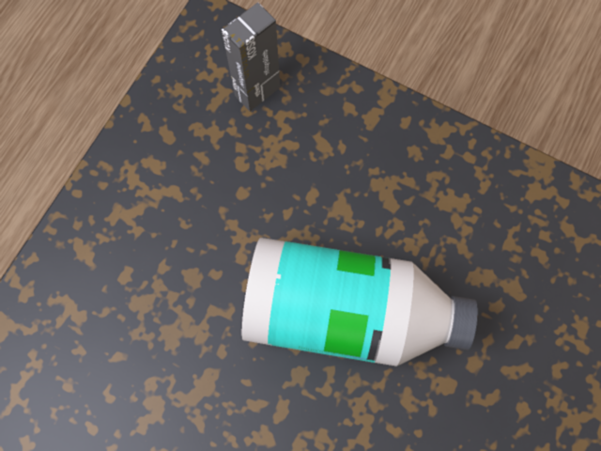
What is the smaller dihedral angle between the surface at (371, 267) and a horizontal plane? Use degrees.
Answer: 38
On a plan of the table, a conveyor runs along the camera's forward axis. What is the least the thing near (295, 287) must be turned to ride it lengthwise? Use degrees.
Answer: 80
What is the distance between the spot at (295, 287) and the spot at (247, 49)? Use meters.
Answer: 0.14
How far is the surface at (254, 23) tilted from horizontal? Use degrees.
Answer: 0
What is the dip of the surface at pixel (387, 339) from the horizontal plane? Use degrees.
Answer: 41
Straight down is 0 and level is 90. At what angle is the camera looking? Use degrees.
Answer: 16
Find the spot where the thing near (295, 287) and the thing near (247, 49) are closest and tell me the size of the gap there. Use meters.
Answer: 0.10
